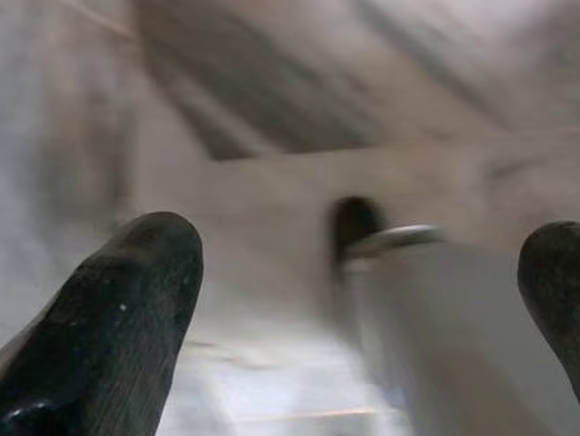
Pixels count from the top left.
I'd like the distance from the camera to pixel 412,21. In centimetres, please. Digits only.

59.3

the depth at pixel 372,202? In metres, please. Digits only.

0.628

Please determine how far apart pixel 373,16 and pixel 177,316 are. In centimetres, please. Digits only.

57.5

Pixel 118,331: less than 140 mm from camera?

Yes.

